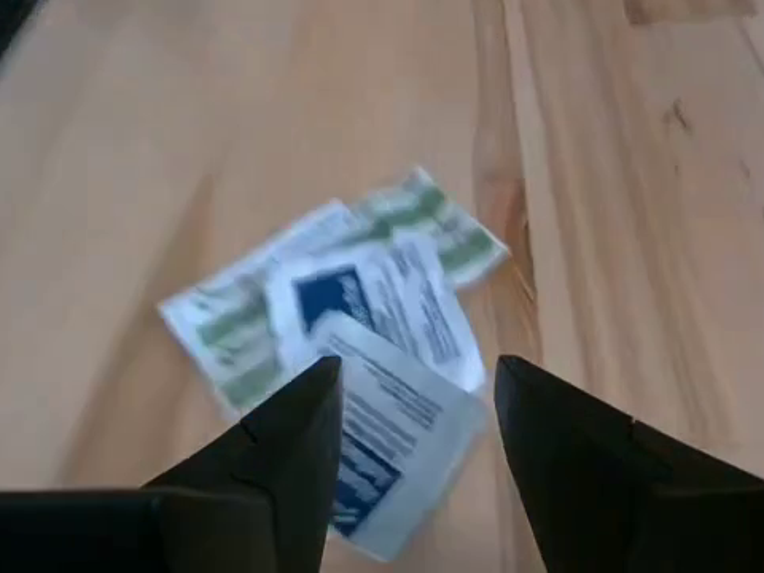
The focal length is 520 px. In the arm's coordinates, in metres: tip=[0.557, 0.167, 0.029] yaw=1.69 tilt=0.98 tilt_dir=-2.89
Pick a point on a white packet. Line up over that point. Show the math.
White packet: pixel (379, 284)
Going straight down, the gripper lands at: (434, 404)
Gap right in the image ≈ -0.012 m
Gap up in the image ≈ 0.034 m
Image right, in the arm's axes = (cos(yaw), sin(yaw)) = (cos(1.69), sin(1.69)) = (-0.119, 0.993)
Image up, in the arm's axes = (-sin(yaw), cos(yaw)) = (-0.993, -0.119)
Move = gap right · image right + gap up · image up = -0.012 · (-0.119, 0.993) + 0.034 · (-0.993, -0.119) = (-0.032, -0.016) m
Target = tip + move = (0.557, 0.167) + (-0.032, -0.016) = (0.525, 0.151) m
Distance to move = √((-0.032)² + (-0.016)²) = 0.036 m
Lined up already (within 0.02 m)? 0.036 ≥ 0.02, so no
